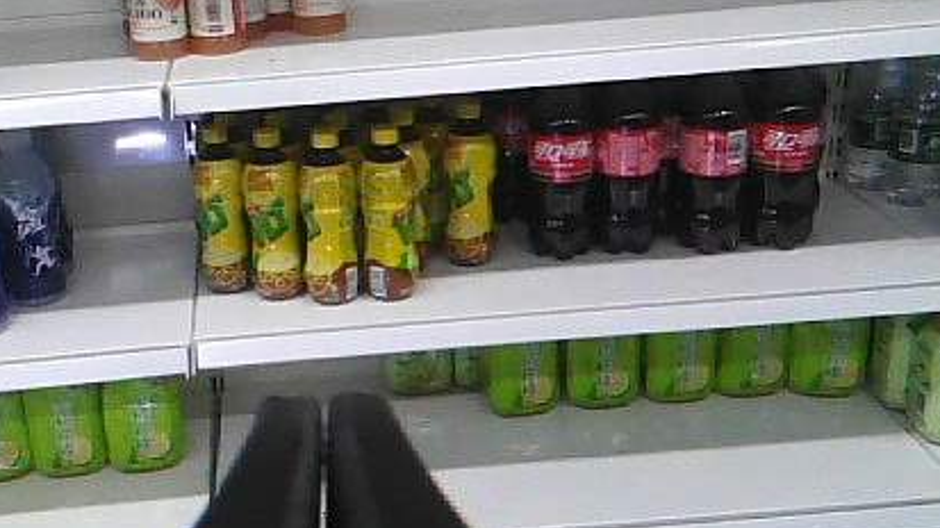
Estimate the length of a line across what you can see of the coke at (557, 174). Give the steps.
Actual size ≈ 7.5 cm
Opposite edges: (529, 174), (592, 174)
Size in the image = 592 − 529 = 63 px
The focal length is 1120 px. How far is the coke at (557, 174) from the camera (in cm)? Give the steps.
Distance = focal length × actual size / size in the image = 1120 × 7.5 / 63 = 133.3 cm
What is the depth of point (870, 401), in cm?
149.7
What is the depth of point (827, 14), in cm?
123.3
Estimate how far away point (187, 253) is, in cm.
147.7
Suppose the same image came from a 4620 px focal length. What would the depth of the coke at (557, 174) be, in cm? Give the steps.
Distance = focal length × actual size / size in the image = 4620 × 7.5 / 63 = 550.0 cm
